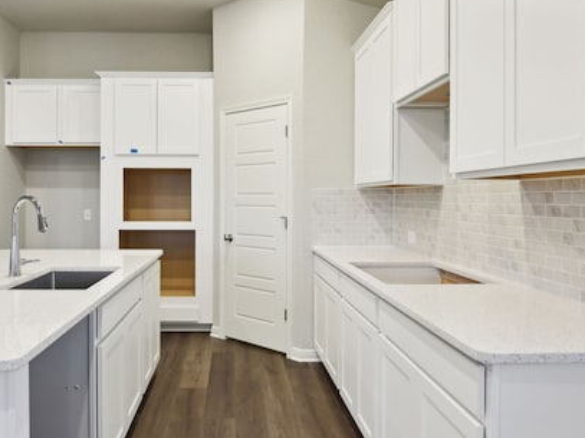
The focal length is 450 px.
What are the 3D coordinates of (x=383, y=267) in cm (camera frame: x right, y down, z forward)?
(54, 29, 285)

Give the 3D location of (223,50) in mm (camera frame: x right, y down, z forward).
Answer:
(-624, -1510, 3959)

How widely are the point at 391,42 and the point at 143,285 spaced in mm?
2096

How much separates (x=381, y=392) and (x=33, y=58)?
4.68 meters

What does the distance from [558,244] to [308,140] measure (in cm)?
211

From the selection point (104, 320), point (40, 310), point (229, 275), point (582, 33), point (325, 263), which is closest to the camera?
point (582, 33)

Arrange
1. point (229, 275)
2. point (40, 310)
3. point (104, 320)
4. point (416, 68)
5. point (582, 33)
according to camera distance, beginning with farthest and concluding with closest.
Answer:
point (229, 275) > point (416, 68) > point (104, 320) > point (40, 310) > point (582, 33)

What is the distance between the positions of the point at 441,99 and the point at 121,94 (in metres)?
2.87

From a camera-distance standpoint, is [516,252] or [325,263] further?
[325,263]

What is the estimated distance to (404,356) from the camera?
1.78 metres

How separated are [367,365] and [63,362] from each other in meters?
1.37

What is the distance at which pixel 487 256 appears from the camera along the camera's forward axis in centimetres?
239

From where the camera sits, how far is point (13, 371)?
3.69 ft

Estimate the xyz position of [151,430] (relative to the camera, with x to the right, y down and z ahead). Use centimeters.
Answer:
(-78, 116, 249)

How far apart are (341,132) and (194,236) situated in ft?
5.90

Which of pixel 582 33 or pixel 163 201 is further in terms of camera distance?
pixel 163 201

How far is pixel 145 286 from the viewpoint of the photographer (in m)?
2.83

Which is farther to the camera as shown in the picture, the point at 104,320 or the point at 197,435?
the point at 197,435

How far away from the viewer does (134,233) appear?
4.44 metres

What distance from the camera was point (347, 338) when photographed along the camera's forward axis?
2.66 meters

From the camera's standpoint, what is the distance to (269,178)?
3789 millimetres

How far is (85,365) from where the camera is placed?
5.91 feet

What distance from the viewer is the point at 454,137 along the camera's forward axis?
200 centimetres
